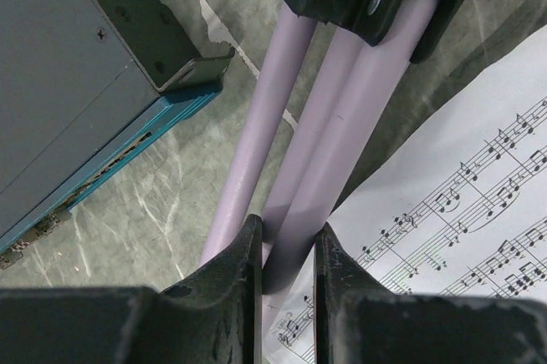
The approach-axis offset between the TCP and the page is 1.0 centimetres.
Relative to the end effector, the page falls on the right.
